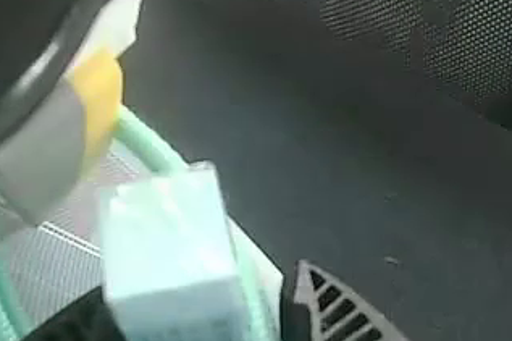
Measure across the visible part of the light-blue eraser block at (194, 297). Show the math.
Physical size ≈ 2.0 cm
Edge pixels: (114, 313), (241, 288)
Size in the image = sqrt((241 - 114)^2 + (313 - 288)^2) = 129 px
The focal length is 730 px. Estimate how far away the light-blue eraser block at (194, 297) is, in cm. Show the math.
Depth = focal length * physical size / size in the image = 730 * 2.0 / 129 = 11.3 cm
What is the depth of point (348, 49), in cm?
46.1
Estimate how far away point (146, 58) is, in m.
0.434
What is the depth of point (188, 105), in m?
0.409
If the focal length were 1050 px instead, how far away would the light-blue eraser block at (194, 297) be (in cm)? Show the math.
Depth = focal length * physical size / size in the image = 1050 * 2.0 / 129 = 16.3 cm
